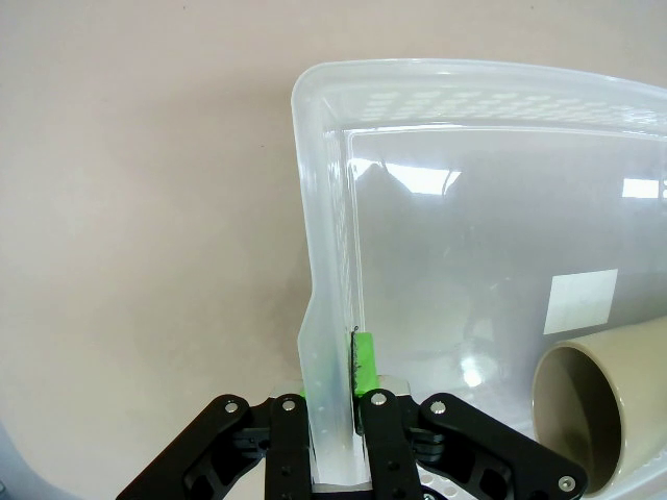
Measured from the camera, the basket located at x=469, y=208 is 180 mm away.
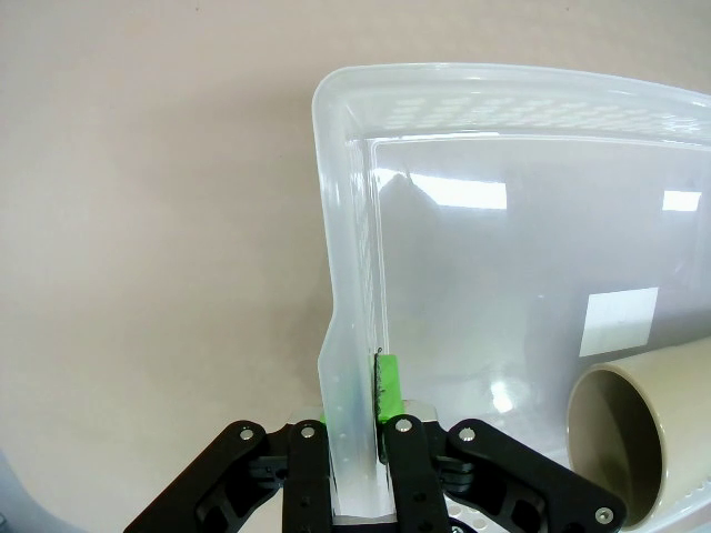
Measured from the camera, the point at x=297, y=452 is 97 mm away.
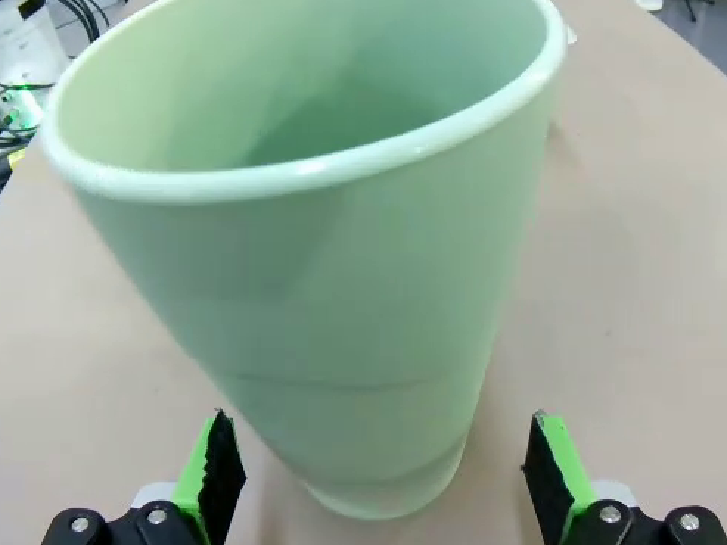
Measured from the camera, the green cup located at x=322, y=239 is 62 mm away.
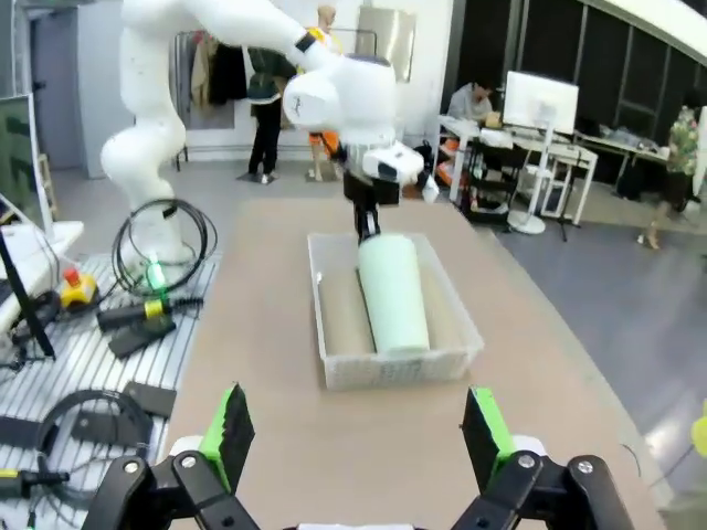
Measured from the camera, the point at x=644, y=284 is 2507 mm away.
